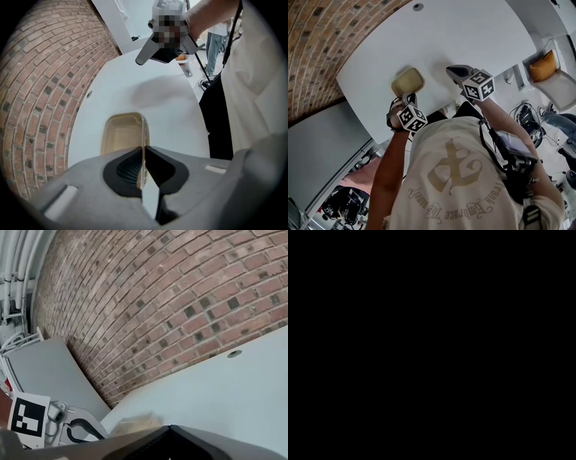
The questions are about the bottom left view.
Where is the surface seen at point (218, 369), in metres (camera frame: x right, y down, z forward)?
(0.245, 0.074, 0.317)

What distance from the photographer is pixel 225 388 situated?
0.21m

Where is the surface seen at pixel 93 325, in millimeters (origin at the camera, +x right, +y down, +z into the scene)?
(-363, -147, 826)

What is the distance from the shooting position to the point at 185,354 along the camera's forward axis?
20.95 inches

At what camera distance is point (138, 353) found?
679 millimetres

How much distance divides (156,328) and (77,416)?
1.590 feet

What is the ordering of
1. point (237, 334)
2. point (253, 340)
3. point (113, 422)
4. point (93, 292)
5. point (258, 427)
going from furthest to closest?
point (93, 292), point (113, 422), point (237, 334), point (253, 340), point (258, 427)

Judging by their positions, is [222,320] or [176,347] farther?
[176,347]

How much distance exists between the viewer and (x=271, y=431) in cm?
6.0

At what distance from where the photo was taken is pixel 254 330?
0.34 m

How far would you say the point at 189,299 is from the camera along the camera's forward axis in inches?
18.22

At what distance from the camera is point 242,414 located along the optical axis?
4.73 inches

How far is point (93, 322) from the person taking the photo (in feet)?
2.68

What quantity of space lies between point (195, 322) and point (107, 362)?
0.66m

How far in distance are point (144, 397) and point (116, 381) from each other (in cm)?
41.4

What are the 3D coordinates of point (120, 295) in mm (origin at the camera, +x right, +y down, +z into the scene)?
(-138, -273, 644)

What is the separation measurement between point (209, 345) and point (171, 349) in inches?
7.47

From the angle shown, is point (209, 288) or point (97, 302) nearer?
point (209, 288)

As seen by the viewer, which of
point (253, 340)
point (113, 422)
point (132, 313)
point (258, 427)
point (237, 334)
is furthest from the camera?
point (132, 313)

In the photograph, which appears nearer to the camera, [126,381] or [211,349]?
[211,349]

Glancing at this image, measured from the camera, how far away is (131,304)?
0.62 meters

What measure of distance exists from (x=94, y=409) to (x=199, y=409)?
92.9 cm

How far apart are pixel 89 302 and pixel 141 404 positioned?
74.1cm
